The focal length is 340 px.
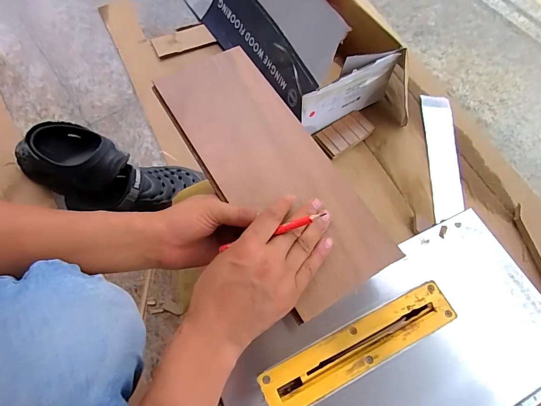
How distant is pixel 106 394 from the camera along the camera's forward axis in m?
0.260

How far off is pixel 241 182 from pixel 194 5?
808 mm

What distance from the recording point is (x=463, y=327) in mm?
397

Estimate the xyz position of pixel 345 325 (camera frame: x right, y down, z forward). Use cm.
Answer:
(8.8, 14.4, 39.8)

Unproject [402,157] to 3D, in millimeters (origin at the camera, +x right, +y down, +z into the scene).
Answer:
(310, -107, 794)

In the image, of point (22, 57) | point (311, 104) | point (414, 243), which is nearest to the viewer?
point (414, 243)

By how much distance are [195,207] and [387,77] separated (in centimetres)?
61.4

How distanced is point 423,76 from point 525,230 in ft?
1.468

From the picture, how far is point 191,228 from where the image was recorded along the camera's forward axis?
0.356m

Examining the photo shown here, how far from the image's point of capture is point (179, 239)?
0.357 m

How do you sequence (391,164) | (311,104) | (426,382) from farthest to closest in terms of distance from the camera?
(391,164) → (311,104) → (426,382)

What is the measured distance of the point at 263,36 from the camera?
0.824 metres

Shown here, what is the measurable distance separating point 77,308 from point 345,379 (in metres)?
0.281

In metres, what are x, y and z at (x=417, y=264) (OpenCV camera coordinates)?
(0.186, 0.077, 0.427)

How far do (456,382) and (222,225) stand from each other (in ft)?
1.025

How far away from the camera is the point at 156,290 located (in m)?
0.671

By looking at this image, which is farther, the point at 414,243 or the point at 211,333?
the point at 414,243

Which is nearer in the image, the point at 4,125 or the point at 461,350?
the point at 461,350

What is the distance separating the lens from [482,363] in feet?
1.250

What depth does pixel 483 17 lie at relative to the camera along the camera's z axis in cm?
95.7

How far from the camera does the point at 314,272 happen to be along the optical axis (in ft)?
1.130

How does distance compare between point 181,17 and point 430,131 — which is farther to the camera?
point 181,17

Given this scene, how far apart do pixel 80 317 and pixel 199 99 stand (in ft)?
0.958
